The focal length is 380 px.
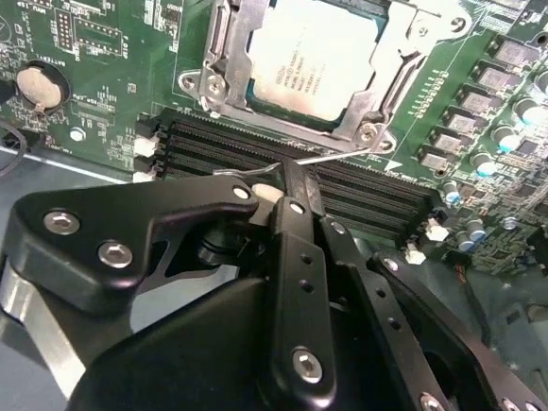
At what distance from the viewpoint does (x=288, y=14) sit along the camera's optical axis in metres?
0.136

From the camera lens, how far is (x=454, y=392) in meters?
0.090

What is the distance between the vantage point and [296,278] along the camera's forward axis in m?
0.083

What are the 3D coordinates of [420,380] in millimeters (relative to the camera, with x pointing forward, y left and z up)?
(72, -28, -34)

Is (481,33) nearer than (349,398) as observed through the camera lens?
No

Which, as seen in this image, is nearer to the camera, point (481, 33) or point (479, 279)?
point (481, 33)

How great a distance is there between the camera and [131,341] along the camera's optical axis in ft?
0.201

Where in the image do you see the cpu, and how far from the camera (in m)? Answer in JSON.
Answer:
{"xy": [318, 57], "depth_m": 0.145}

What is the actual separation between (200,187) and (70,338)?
0.051 metres

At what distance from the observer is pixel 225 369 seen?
0.064 metres

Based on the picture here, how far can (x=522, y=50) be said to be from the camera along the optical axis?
0.449 ft

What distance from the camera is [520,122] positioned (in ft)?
0.534

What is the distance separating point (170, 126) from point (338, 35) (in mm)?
84

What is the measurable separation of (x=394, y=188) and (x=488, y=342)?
0.302 feet

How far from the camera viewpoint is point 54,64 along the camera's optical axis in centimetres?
16.7

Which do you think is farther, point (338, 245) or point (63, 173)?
point (63, 173)

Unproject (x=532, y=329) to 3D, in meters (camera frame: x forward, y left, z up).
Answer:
(0.178, -0.122, -0.059)

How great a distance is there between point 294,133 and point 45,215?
0.125m
